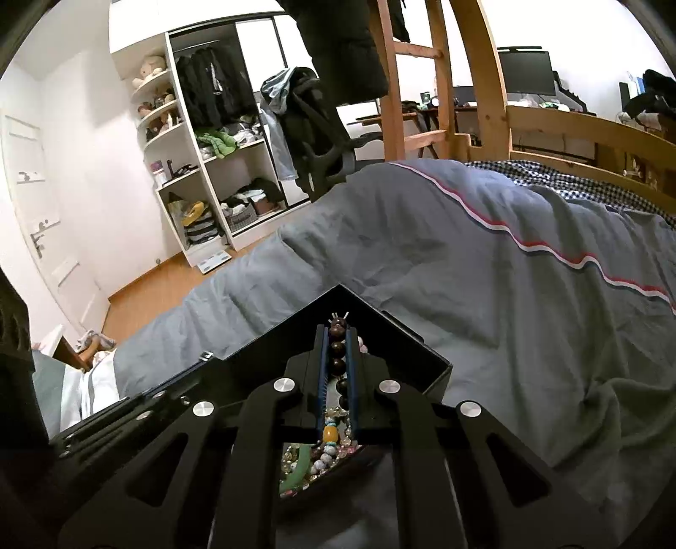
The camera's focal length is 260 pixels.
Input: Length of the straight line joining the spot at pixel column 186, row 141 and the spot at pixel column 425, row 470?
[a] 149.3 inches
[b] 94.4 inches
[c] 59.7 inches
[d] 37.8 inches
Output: [b] 94.4 inches
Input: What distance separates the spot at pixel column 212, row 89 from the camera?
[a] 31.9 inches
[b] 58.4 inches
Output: [b] 58.4 inches
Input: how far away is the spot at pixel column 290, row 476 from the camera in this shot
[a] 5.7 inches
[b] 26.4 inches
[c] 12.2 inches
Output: [a] 5.7 inches
